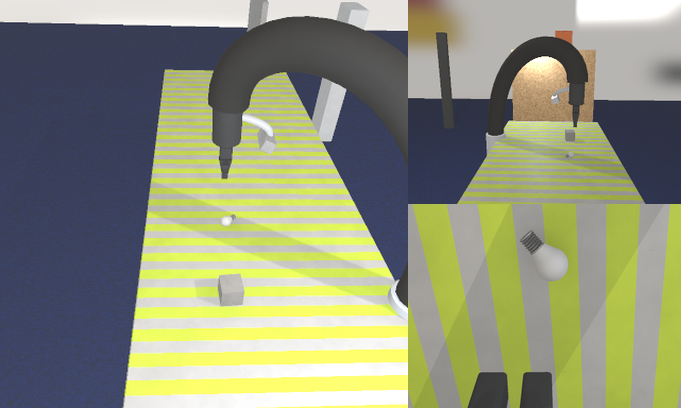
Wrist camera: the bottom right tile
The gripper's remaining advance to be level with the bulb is 10.9 centimetres.
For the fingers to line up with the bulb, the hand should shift 1.1 centimetres right.
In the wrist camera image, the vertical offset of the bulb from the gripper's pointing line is 1.4 centimetres up.
